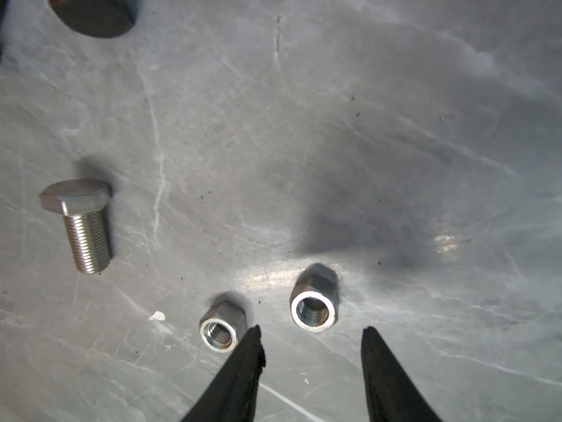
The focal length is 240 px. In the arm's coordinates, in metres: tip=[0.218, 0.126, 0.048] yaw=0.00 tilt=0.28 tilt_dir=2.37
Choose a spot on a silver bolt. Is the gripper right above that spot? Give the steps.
Silver bolt: pixel (86, 225)
Spot straight below the gripper: (319, 298)
Offset right in the image ≈ -0.127 m
Offset up in the image ≈ 0.029 m
Image right, in the arm's axes = (cos(yaw), sin(yaw)) = (cos(0.00), sin(0.00)) = (1.000, 0.000)
Image up, in the arm's axes = (-sin(yaw), cos(yaw)) = (0.000, 1.000)
Move = offset right * image right + offset up * image up = -0.127 * (1.000, 0.000) + 0.029 * (0.000, 1.000) = (-0.127, 0.029) m
New position = tip + move = (0.218, 0.126) + (-0.127, 0.029) = (0.091, 0.155) m
Distance to move = sqrt((-0.127)^2 + 0.029^2) = 0.130 m
Lined up (within 0.02 m)? 0.130 >= 0.02, so no
